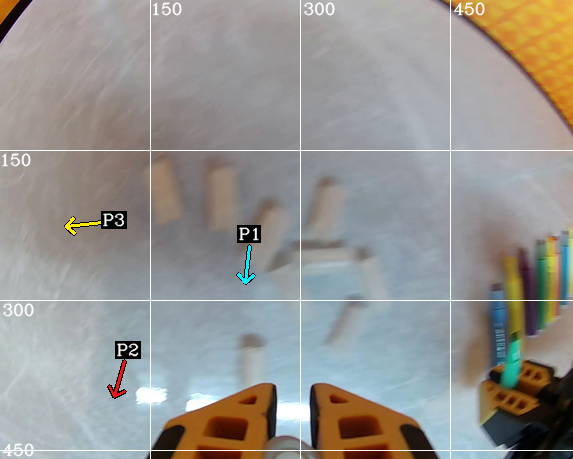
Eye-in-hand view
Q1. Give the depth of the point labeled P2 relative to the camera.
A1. 155 mm

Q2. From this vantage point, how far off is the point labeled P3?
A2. 153 mm

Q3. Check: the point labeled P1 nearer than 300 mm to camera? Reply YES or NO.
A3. YES

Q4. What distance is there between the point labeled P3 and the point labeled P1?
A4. 125 mm

